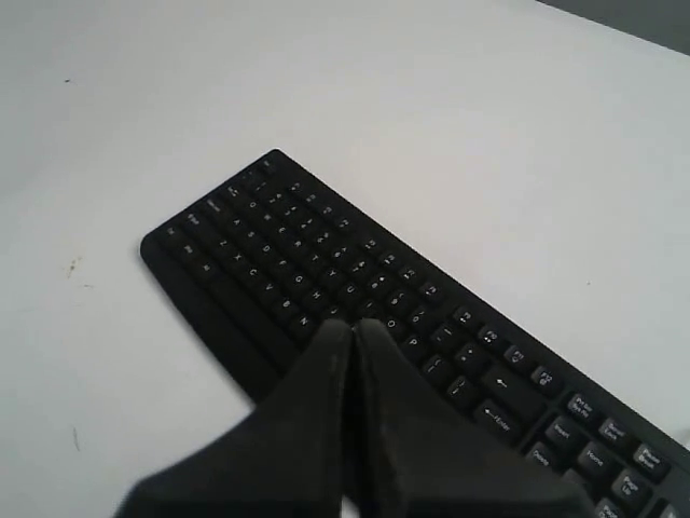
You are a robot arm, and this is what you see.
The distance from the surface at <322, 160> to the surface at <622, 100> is 27 centimetres.
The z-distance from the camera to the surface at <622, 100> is 47 centimetres.
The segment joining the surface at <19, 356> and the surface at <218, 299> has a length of 15 centimetres.
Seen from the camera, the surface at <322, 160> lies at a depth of 47 centimetres.
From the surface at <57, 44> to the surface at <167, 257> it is 40 centimetres.
